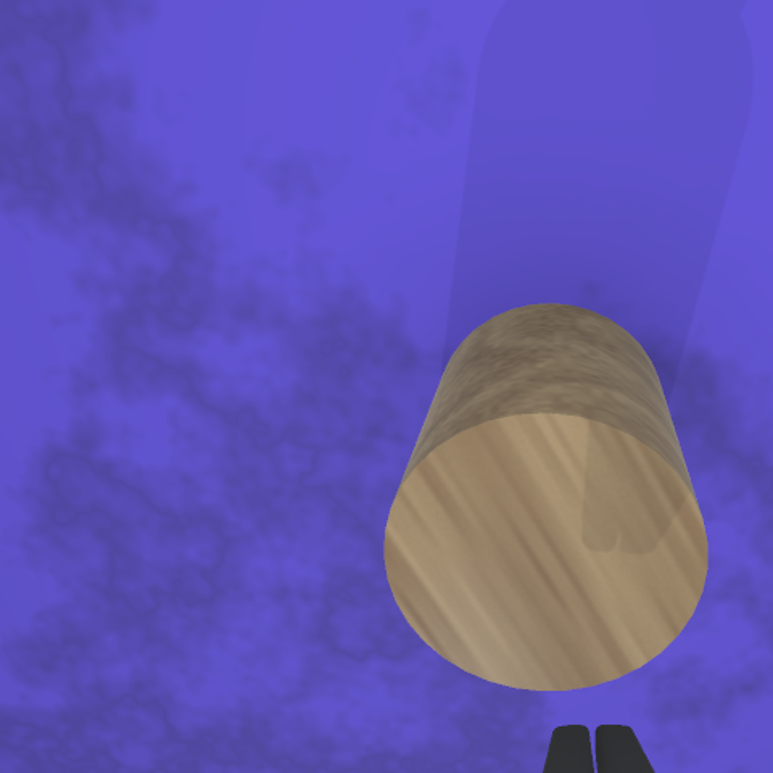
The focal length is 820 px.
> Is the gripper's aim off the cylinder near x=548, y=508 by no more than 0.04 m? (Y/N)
Y
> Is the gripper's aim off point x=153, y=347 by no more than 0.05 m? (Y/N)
N
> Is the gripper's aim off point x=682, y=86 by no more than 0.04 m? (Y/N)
N
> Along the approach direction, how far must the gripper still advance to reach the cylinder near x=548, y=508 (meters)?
0.019
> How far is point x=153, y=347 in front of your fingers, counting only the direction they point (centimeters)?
8.6
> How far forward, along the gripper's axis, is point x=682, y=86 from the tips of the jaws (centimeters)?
7.9
